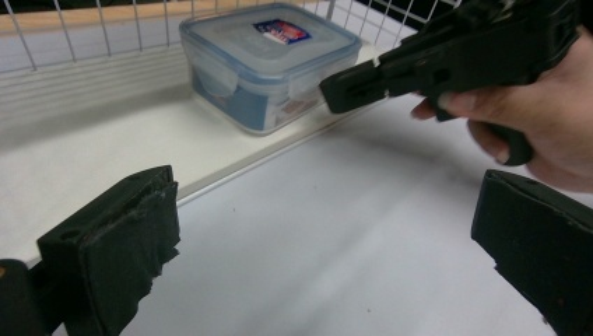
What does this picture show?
A hand holds a black gripper-like tool next to a clear plastic container on a white surface, with the dark jaws of your own gripper at the edges.
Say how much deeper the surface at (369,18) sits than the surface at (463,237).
About 279 mm.
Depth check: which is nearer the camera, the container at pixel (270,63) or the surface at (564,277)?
The surface at (564,277).
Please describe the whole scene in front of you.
A clear plastic food container with a lid sits on a white ledge or shelf in front of a wire grid, above a plain pale surface. A person's hand reaches in from the right, holding a black tool that points toward the container. Your own two dark, worn-looking gripper jaws frame the view on the left and right.
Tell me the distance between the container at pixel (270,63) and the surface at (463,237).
About 175 mm.
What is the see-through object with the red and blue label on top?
A plastic food storage container
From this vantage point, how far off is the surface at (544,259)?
About 70 mm.
